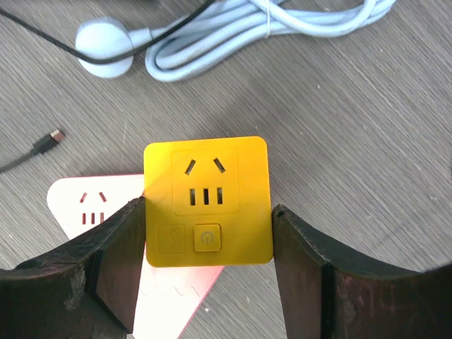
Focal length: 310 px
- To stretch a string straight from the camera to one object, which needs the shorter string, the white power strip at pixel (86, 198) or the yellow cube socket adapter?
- the yellow cube socket adapter
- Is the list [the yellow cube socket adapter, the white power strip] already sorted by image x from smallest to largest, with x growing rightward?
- no
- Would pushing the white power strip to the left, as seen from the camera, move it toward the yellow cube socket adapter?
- no
